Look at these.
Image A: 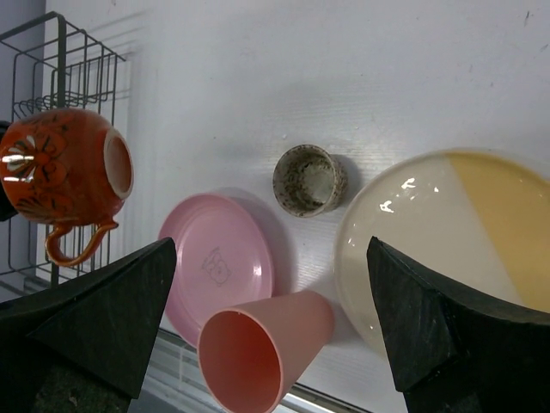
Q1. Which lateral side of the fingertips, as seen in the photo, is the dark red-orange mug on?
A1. Left.

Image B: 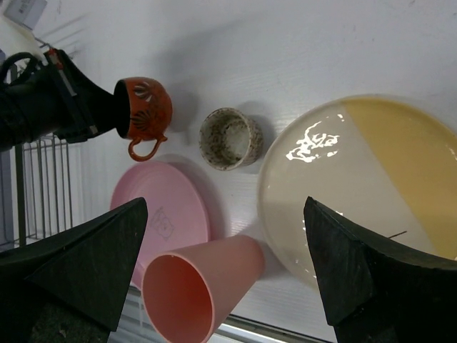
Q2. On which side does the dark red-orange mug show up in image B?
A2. Left.

